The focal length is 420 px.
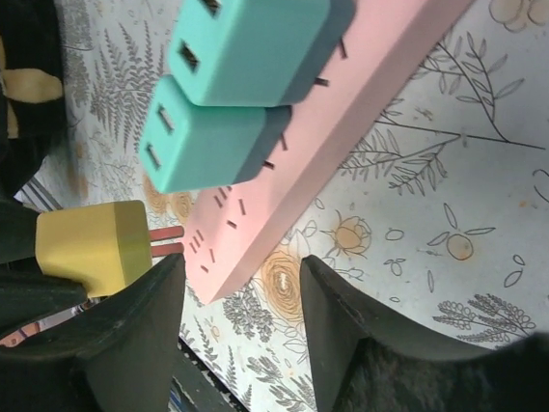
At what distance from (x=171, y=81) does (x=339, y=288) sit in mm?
85

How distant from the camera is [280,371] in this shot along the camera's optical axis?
24.2cm

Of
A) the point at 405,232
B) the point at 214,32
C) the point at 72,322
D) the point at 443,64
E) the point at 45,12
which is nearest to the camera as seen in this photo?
the point at 72,322

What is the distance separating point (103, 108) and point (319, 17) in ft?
0.972

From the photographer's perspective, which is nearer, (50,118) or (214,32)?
(214,32)

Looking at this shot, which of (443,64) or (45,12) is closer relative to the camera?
(443,64)

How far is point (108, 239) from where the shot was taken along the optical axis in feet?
0.534

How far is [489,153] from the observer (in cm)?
13.9

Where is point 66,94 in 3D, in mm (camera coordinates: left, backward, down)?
(226, -437, -122)

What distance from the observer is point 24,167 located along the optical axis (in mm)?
437

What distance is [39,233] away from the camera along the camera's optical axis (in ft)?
0.527

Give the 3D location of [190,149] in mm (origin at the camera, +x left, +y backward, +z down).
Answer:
(28, -139, -19)

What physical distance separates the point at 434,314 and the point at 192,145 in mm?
111

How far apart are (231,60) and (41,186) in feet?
1.907

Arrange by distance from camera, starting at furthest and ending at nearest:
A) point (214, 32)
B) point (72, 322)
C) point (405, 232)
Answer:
point (405, 232) → point (214, 32) → point (72, 322)

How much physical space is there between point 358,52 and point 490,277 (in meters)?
0.087

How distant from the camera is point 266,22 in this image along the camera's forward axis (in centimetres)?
11.3

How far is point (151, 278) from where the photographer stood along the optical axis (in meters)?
0.112

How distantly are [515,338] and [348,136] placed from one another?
8.9 centimetres

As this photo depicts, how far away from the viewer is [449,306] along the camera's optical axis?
0.158 metres

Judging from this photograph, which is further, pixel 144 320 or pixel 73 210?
pixel 73 210

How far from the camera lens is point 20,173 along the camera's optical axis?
42.4cm

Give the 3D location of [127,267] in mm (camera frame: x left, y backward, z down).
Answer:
(62, -173, 26)
